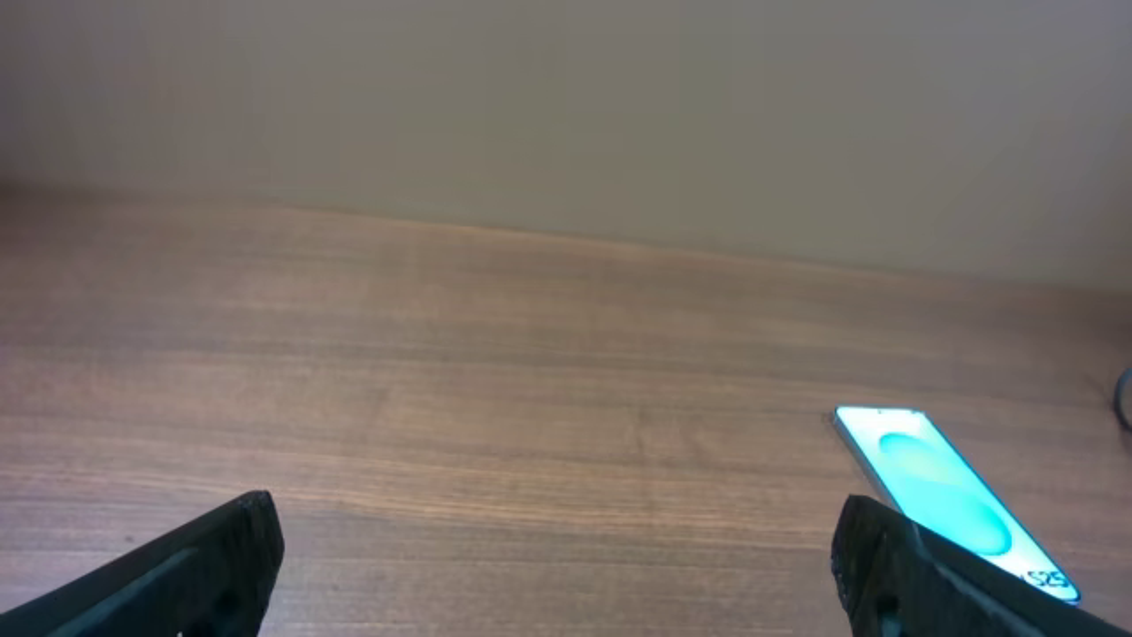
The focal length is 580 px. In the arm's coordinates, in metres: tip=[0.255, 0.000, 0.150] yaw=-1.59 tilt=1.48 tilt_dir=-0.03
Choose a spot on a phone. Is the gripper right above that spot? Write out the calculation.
Phone: at (917, 469)
Going straight down, the gripper lands: below the image
Error right in the image ~ 0.236 m
Error up in the image ~ 0.191 m
Image right, in the arm's axes = (cos(yaw), sin(yaw)) = (cos(-1.59), sin(-1.59)) = (-0.019, -1.000)
Image up, in the arm's axes = (-sin(yaw), cos(yaw)) = (1.000, -0.019)
Move = error right * image right + error up * image up = 0.236 * (-0.019, -1.000) + 0.191 * (1.000, -0.019) = (0.187, -0.240) m
Goal = tip + move = (0.255, 0.000) + (0.187, -0.240) = (0.442, -0.240) m
Length of the move = sqrt(0.187**2 + (-0.240)**2) = 0.304 m
Lined up (within 0.02 m)? 0.304 >= 0.02, so no
